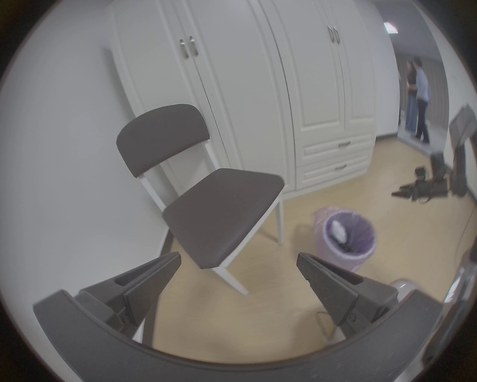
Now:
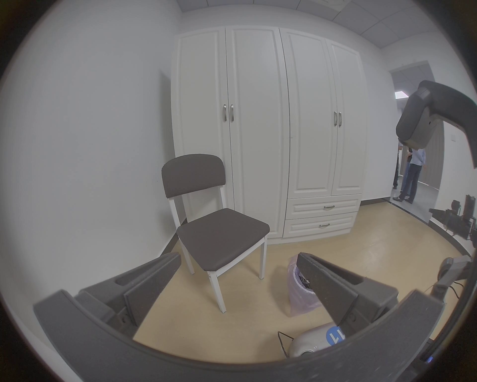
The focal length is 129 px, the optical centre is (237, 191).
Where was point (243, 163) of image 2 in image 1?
[226, 105]
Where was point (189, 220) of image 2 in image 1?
[179, 194]
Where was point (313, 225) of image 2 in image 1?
[328, 169]
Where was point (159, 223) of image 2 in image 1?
[150, 210]
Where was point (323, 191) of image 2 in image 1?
[335, 124]
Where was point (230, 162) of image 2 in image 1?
[208, 107]
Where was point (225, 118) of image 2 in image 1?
[186, 53]
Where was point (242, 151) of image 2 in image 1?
[220, 88]
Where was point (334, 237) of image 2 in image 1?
[352, 180]
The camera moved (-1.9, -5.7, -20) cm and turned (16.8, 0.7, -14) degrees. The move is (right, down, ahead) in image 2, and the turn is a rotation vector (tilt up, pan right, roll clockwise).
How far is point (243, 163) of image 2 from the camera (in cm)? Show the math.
Same point in image 1: (226, 105)
Lens distortion: too large to triangulate
Estimated depth ≈ 85.3 cm
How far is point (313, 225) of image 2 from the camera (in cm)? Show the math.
Same point in image 1: (328, 169)
Lens distortion: too large to triangulate
Estimated depth ≈ 101.4 cm
